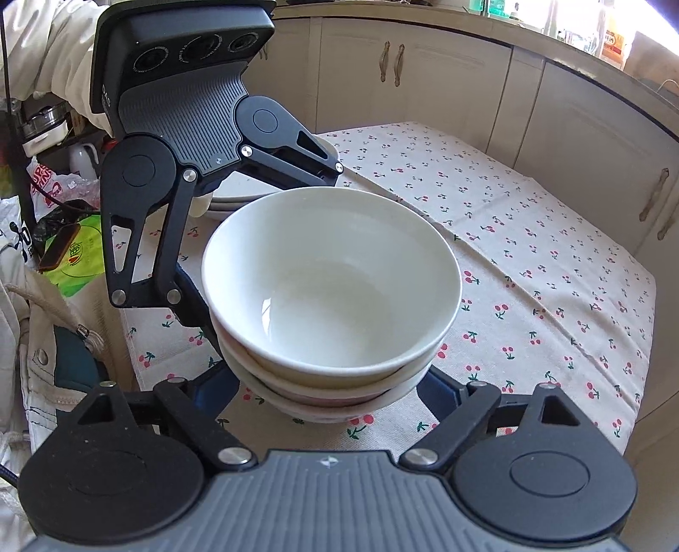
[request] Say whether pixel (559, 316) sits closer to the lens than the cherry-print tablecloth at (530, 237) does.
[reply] yes
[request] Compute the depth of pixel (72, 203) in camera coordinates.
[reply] 0.820 metres
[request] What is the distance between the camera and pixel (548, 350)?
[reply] 0.210 metres
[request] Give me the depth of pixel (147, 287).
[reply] 0.135 metres
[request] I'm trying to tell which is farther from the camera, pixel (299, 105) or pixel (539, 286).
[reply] pixel (299, 105)
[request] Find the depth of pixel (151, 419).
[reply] 0.084 metres
